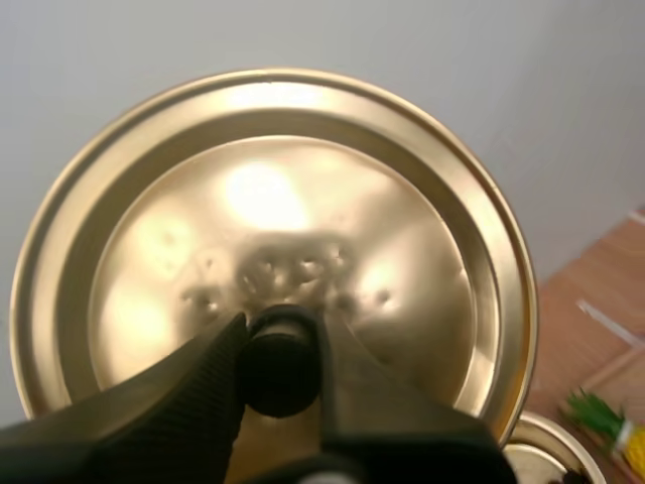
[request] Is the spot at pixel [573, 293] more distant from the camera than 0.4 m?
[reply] yes
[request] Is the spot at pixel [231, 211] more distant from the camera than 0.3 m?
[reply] no
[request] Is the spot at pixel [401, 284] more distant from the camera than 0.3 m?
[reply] no
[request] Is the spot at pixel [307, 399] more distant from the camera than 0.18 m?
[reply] no
